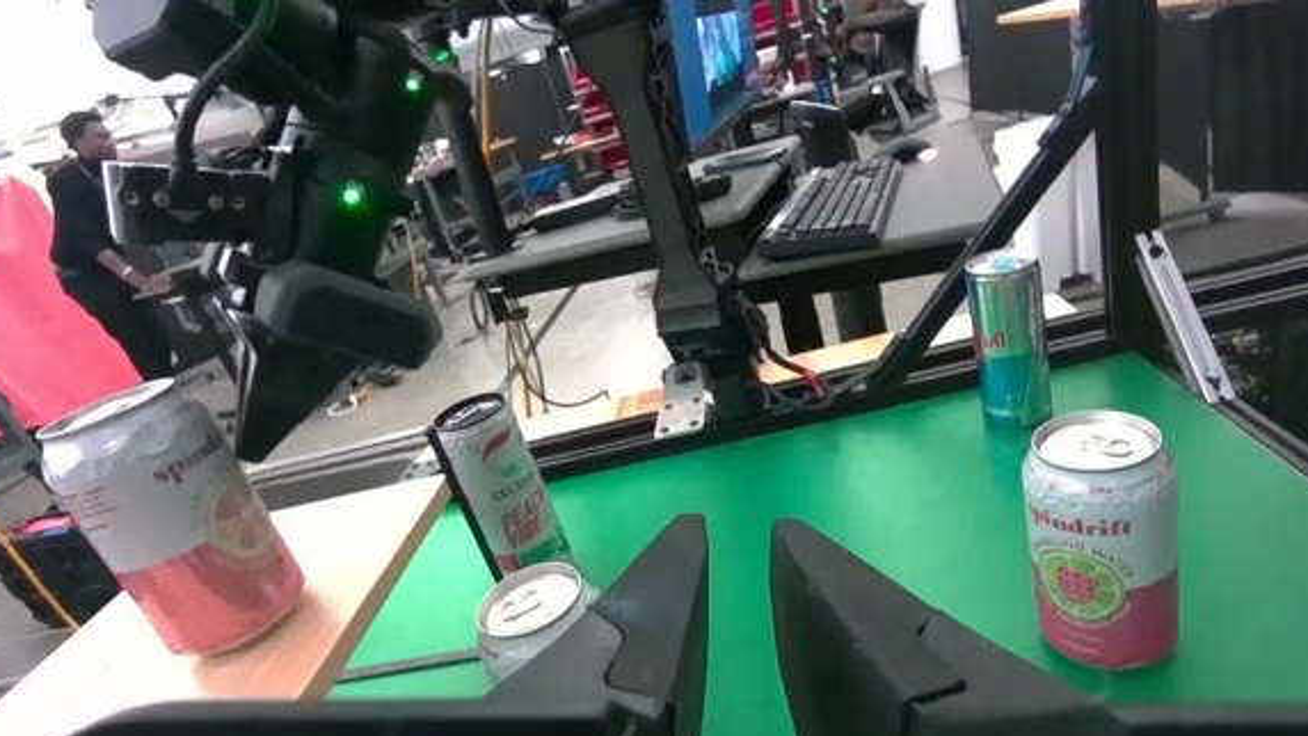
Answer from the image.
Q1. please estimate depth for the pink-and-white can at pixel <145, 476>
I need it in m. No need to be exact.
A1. about 0.33 metres

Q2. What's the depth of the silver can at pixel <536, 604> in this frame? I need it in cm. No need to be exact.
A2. about 36 centimetres

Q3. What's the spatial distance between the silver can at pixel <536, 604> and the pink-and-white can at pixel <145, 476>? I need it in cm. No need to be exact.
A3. about 18 centimetres

